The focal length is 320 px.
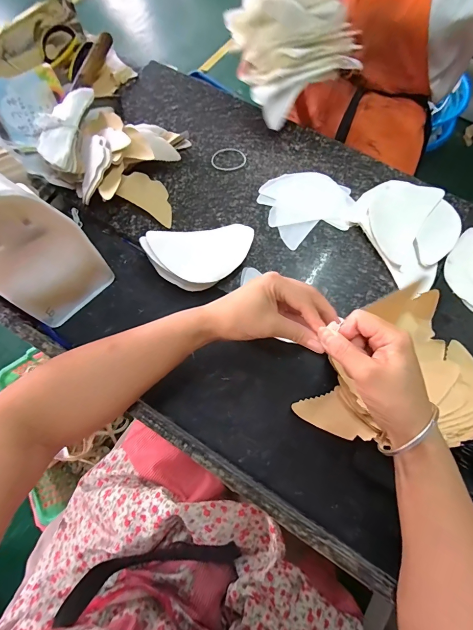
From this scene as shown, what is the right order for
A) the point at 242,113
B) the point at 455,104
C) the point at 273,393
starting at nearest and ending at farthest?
the point at 273,393, the point at 242,113, the point at 455,104

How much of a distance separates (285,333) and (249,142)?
39.8 centimetres

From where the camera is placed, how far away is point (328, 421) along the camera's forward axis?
402mm

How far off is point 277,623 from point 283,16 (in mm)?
721

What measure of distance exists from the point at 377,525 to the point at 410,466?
0.158 metres

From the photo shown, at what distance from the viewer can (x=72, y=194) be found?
509mm

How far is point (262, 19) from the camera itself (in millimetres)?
429

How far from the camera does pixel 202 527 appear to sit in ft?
1.178

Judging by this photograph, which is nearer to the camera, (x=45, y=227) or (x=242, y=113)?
(x=45, y=227)

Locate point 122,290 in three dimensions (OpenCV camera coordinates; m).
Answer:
(-0.168, -0.036, 0.481)

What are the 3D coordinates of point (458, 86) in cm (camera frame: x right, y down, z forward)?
(88.9, -91.4, 129.9)

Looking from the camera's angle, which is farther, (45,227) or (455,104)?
(455,104)

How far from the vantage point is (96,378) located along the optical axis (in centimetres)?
29.4

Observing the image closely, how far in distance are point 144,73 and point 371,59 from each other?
414 mm

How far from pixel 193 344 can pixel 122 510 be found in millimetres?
234

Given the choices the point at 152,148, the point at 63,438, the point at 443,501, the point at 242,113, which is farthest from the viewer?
the point at 242,113

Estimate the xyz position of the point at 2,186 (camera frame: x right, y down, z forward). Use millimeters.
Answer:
(-217, -119, 302)

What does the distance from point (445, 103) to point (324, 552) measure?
1.732m

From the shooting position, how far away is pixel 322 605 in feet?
1.171

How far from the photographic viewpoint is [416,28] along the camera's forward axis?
0.522m

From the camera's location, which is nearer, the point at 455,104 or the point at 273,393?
the point at 273,393

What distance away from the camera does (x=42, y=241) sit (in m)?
0.362

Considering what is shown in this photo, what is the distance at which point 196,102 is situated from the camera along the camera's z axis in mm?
580
